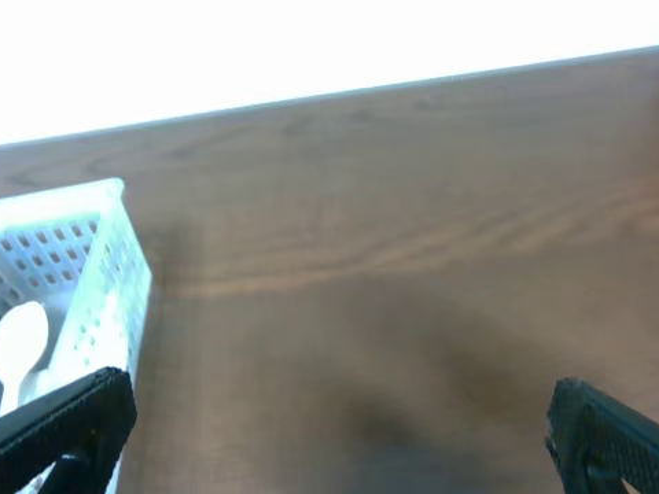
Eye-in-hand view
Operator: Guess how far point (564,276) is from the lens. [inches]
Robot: 13.0 in.
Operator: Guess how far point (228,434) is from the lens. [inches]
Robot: 10.7 in.
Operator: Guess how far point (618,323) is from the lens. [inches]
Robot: 11.6 in.
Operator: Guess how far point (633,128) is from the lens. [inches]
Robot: 18.4 in.
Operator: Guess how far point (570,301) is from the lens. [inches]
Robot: 12.3 in.
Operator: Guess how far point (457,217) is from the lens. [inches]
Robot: 15.5 in.
